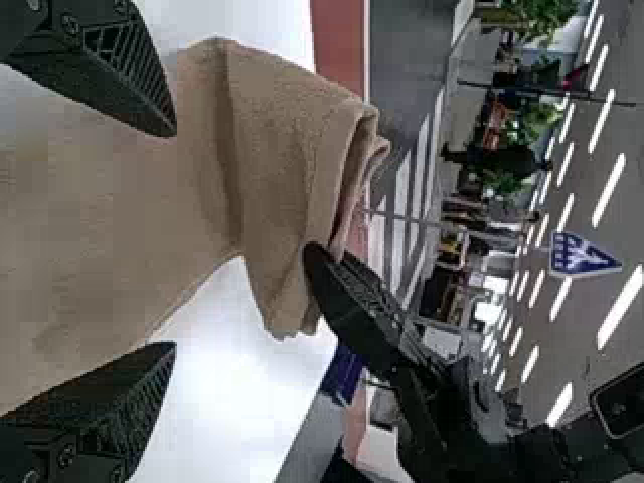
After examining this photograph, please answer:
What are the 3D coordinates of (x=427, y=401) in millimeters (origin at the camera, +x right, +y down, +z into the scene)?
(68, 103, 276)

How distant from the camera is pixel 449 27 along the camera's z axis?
525.1 centimetres

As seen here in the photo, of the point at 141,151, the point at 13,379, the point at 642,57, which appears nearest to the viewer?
the point at 13,379

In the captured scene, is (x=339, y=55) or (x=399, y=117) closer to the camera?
(x=339, y=55)

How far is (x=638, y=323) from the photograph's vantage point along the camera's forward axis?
416.3 cm

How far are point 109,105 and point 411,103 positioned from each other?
4.479 meters

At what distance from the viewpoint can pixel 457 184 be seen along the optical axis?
7543 mm

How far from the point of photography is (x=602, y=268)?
111.38 inches

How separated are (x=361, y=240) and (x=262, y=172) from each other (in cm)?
347.8

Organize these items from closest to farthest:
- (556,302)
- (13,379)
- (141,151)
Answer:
(13,379) < (141,151) < (556,302)

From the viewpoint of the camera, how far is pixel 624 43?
640.0cm

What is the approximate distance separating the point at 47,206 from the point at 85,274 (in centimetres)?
4.7

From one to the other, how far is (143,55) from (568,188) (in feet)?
29.464

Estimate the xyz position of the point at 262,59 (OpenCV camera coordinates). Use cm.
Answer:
(-3.6, -11.3, 27.1)

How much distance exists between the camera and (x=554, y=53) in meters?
8.062

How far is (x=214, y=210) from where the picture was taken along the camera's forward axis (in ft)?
1.042

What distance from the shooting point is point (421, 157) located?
17.427 feet

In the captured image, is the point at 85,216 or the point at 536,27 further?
the point at 536,27

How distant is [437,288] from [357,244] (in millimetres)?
5381

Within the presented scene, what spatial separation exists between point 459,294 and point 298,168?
29.035 feet

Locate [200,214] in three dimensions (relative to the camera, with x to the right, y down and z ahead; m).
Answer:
(-0.086, -0.019, 0.314)

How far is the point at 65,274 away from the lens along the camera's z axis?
0.243m
